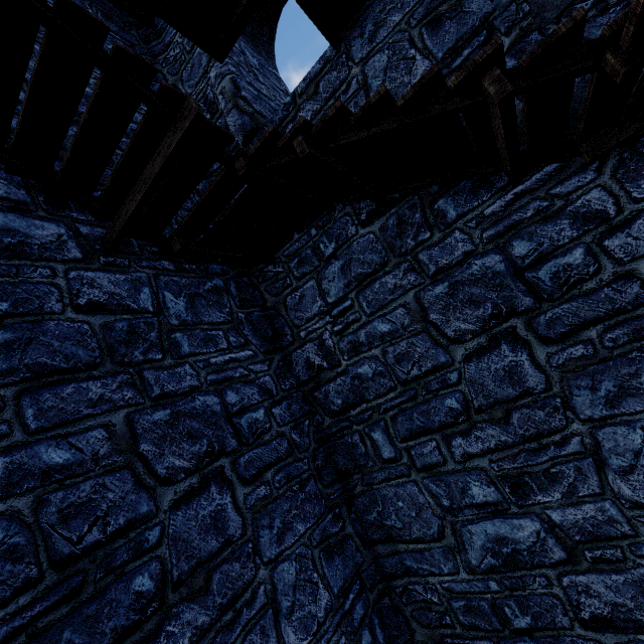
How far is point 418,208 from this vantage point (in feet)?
13.2

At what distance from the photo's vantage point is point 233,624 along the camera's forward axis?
2.99 meters

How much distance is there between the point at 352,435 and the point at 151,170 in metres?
4.12

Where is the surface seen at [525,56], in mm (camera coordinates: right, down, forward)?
(1233, -1604, 1948)

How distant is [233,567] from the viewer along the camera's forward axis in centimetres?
323

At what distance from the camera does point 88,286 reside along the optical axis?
351 centimetres

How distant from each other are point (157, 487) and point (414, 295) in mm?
3503

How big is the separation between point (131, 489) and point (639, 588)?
16.0 feet

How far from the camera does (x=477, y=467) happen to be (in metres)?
3.82

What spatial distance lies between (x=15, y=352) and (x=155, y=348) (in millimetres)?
1194

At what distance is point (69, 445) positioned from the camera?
2742 millimetres

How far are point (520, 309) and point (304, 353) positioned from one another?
3.00 meters

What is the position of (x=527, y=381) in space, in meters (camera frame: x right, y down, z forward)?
(2.23, 0.65, 3.49)

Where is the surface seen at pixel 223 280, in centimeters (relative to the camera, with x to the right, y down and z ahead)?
(-157, -67, 515)

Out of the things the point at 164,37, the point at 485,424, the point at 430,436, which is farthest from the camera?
the point at 164,37

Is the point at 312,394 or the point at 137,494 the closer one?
the point at 137,494

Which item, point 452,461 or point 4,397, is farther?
point 452,461

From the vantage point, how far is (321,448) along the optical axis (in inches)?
190

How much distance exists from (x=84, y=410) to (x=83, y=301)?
1.17 meters

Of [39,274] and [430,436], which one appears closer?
[39,274]

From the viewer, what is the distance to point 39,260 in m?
3.28

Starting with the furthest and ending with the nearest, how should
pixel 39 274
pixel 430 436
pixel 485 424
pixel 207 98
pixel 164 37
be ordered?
pixel 164 37, pixel 207 98, pixel 430 436, pixel 485 424, pixel 39 274

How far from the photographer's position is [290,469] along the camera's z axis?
170 inches
